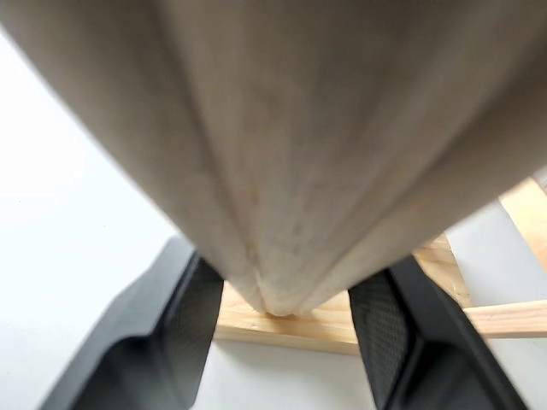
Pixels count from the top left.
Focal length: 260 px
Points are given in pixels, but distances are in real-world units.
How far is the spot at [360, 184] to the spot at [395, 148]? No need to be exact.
7 mm

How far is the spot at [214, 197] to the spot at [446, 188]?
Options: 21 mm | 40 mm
40 mm

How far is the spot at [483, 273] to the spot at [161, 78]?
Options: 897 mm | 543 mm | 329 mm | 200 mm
329 mm

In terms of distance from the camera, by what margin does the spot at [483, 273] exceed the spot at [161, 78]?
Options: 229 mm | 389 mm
229 mm

